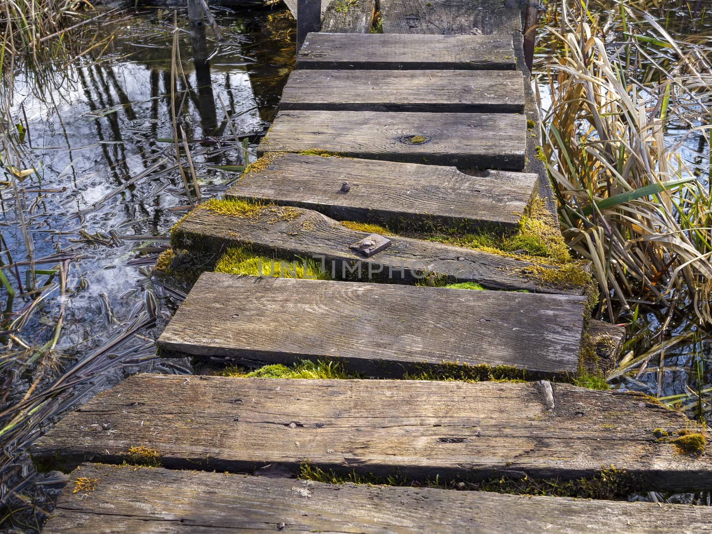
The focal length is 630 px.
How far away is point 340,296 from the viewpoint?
1975 mm

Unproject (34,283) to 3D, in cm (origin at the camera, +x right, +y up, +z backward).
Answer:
(-160, -8, -320)

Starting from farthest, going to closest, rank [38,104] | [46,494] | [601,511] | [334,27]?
1. [38,104]
2. [334,27]
3. [46,494]
4. [601,511]

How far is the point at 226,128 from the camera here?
4670 mm

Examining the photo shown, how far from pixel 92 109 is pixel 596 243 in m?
3.86

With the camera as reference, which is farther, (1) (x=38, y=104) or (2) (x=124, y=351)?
(1) (x=38, y=104)

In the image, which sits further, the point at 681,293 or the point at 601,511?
the point at 681,293

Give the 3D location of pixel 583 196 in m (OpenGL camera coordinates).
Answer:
(1.11, 0.34, -3.06)

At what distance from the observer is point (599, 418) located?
1.54m

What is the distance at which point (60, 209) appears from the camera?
3810mm

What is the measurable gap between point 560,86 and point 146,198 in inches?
101

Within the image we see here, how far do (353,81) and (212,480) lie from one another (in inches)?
96.2

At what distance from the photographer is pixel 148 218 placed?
12.3 ft

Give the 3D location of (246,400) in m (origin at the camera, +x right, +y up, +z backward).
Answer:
(-0.28, -0.34, -1.64)

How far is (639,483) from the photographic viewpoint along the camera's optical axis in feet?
4.71

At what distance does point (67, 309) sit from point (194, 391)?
169cm

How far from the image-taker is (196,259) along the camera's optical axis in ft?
7.75

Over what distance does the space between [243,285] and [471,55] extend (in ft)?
7.25

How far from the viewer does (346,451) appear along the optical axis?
59.1 inches

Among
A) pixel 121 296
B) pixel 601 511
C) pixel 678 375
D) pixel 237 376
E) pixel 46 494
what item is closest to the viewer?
pixel 601 511

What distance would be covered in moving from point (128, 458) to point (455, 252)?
1.20 m

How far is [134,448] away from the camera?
1545 mm
